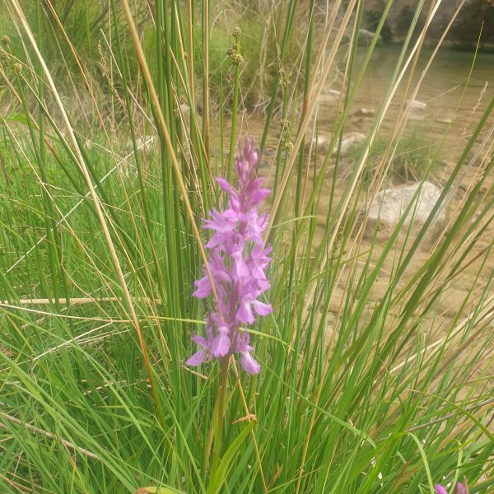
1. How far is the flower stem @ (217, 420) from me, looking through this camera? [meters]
I'd say 0.646 m.
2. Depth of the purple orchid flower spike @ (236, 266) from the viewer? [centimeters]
It's 60.2 cm away.
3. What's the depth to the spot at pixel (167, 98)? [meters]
Maybe 0.702 m.
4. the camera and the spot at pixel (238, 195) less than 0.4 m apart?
nope
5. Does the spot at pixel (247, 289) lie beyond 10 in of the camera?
yep
